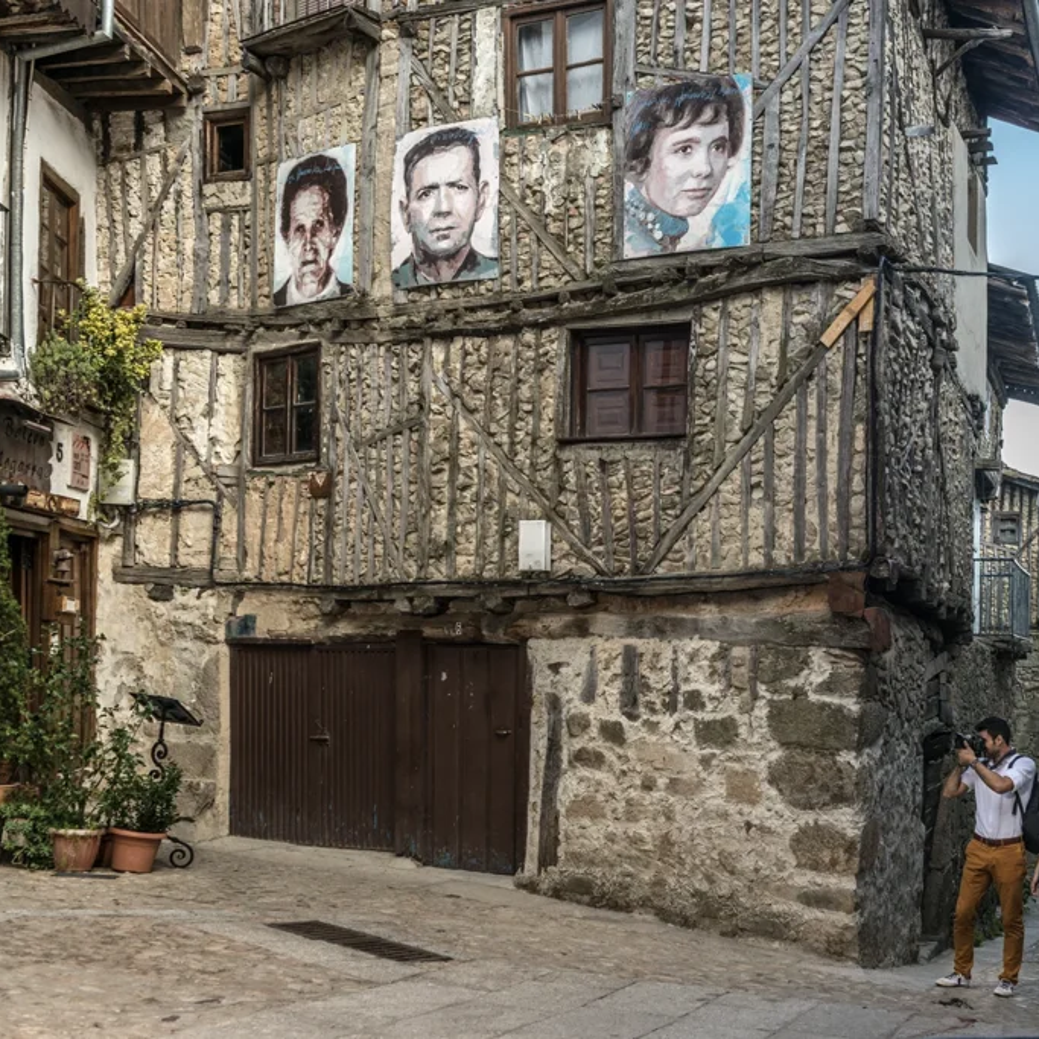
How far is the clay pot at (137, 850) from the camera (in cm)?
1039.1
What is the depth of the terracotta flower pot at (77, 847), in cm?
1013.3
